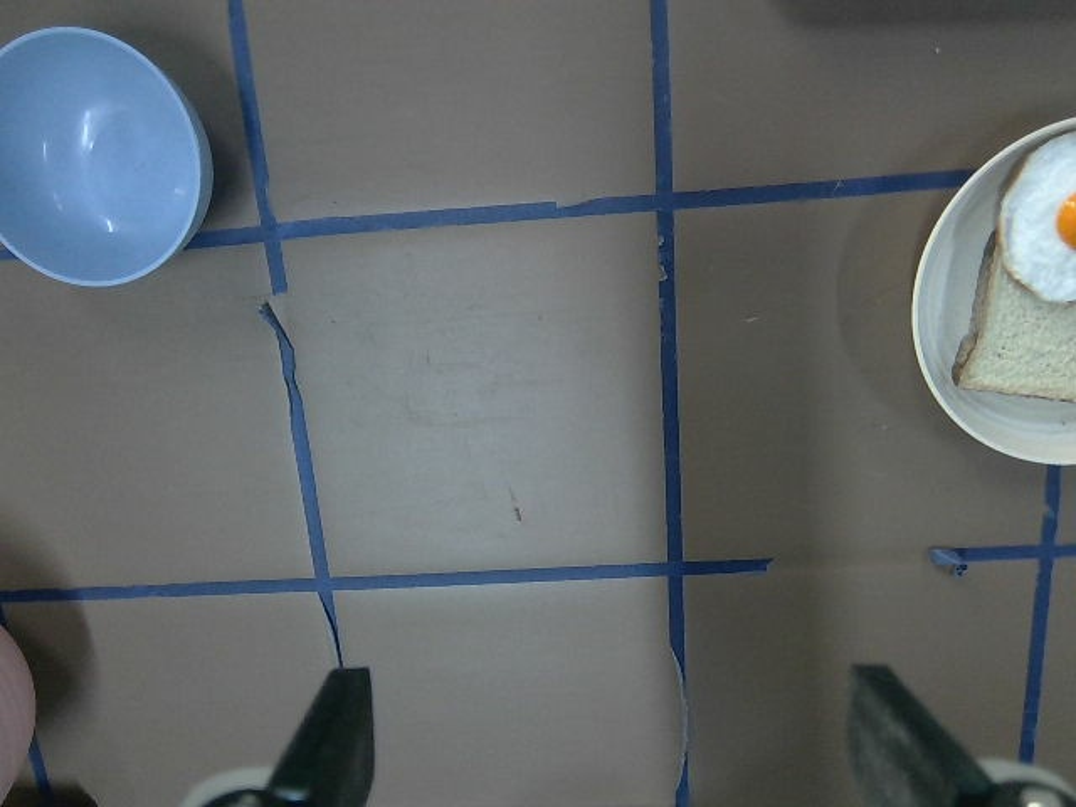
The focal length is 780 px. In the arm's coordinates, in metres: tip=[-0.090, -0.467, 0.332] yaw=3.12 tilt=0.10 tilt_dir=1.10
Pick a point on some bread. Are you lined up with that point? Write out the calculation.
Bread: at (1017, 348)
Spot straight below the gripper: (590, 387)
Gap right in the image ~ 0.248 m
Gap up in the image ~ 0.023 m
Image right, in the arm's axes = (cos(yaw), sin(yaw)) = (cos(3.12), sin(3.12)) = (-1.000, 0.022)
Image up, in the arm's axes = (-sin(yaw), cos(yaw)) = (-0.022, -1.000)
Move = gap right * image right + gap up * image up = 0.248 * (-1.000, 0.022) + 0.023 * (-0.022, -1.000) = (-0.249, -0.018) m
New position = tip + move = (-0.090, -0.467) + (-0.249, -0.018) = (-0.339, -0.485) m
Distance to move = sqrt((-0.249)**2 + (-0.018)**2) = 0.250 m
Lined up (within 0.02 m)? 0.250 >= 0.02, so no
